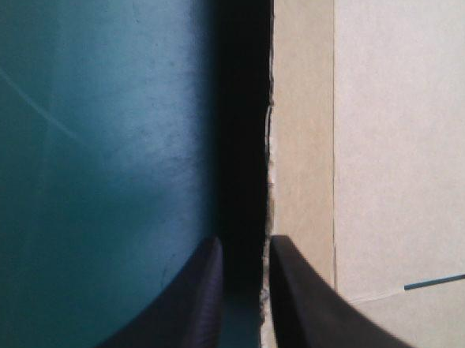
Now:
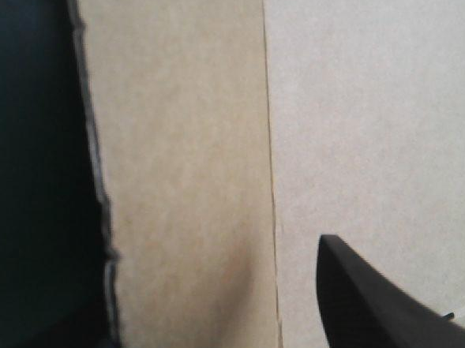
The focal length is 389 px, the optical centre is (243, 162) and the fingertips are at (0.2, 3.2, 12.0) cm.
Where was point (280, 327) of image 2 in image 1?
[335, 249]
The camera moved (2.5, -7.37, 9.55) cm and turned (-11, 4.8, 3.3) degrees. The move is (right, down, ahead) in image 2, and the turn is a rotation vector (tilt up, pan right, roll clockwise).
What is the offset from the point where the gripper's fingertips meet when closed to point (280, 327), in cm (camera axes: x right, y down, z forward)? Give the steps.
In image 1: (335, 249)
Lens distortion: small
With the camera's turn undone = (335, 249) rotated by (11, -4.8, -3.3) degrees = (302, 168)
Disparity in y = 168 - 327 = -159 px
Pixels from centre = 168 - 162 = 6 px
Depth = (focal length * move down - pixels from centre * move ahead) / disparity = (389 * (-7.37) - 6 * 9.55) / (-159) = (-2866.93 - 57.3) / (-159) = -2924.23 / (-159) = 18.4 cm
Right of the camera = (x - centre x) * depth / focal length = (280 - 243) * 18.4 / 389 = 1.8 cm
Down from the camera = (y - centre y) * depth / focal length = (327 - 162) * 18.4 / 389 = 7.8 cm
Offset = (right, down, depth) - fingertips = (1.8, 7.8, 18.4) - (0.2, 3.2, 12.0) = (1.6, 4.6, 6.4) cm
If I closed now, would that point be between the fingertips? no
